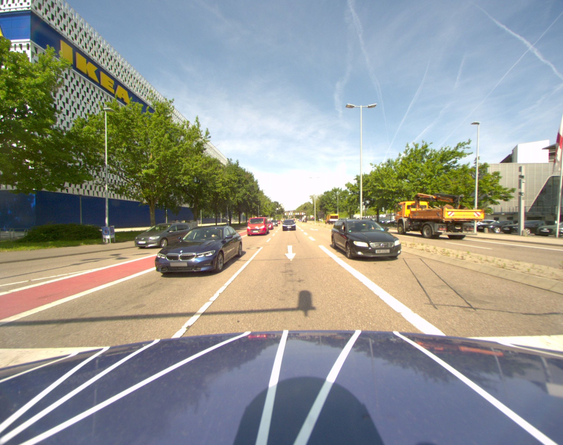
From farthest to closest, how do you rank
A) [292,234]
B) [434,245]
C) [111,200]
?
[111,200] → [292,234] → [434,245]

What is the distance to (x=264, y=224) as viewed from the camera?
22.3 meters

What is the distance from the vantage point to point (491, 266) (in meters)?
5.90

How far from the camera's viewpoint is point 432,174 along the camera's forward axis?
87.8 feet

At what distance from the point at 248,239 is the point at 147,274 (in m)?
11.9

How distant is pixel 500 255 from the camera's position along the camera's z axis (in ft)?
29.5

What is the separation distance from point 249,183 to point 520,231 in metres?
46.2

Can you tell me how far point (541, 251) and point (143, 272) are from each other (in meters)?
17.9

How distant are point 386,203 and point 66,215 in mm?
45264

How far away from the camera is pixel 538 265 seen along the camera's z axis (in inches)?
269

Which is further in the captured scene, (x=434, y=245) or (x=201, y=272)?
(x=434, y=245)

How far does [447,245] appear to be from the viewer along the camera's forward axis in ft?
40.3

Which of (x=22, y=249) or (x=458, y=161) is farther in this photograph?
(x=458, y=161)

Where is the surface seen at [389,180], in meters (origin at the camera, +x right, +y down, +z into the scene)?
(15.81, -6.06, 30.74)

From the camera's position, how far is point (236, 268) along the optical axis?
7732mm

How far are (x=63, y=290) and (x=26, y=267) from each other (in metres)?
6.17

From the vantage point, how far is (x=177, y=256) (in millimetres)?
6006

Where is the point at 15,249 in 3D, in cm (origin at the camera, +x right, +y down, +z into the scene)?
(-1572, 159, 1311)

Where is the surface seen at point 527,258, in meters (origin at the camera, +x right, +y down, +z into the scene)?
(9.57, 1.42, 8.09)

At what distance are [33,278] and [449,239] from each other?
76.9ft

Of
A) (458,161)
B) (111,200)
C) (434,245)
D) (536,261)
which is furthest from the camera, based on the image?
(111,200)

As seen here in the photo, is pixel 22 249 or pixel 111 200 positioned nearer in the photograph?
pixel 22 249

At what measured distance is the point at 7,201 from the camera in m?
24.8
